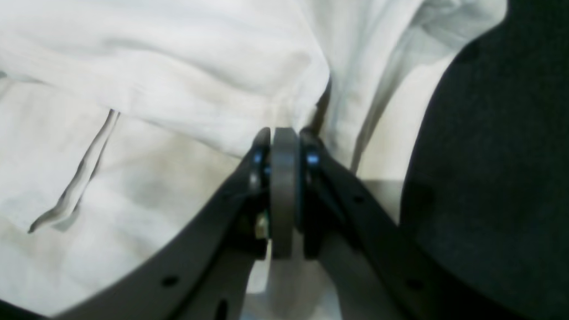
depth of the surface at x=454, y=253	12.7 cm
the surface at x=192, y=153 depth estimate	15.3 cm
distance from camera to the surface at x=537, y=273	11.9 cm
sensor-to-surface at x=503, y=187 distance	12.0 cm
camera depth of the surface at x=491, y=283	12.4 cm
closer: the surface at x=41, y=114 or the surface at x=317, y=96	the surface at x=317, y=96
